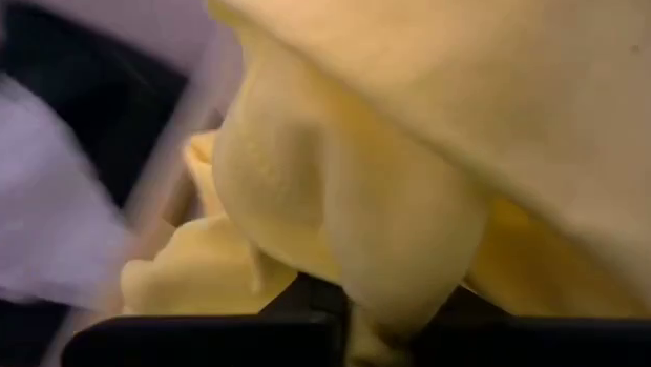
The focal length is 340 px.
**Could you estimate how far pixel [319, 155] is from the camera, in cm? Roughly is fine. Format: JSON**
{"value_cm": 8}

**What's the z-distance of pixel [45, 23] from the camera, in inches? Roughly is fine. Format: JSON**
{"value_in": 13}

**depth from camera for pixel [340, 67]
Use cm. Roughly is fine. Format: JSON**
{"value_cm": 8}

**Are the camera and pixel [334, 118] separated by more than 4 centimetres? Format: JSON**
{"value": true}

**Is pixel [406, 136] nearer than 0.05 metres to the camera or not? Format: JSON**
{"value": false}

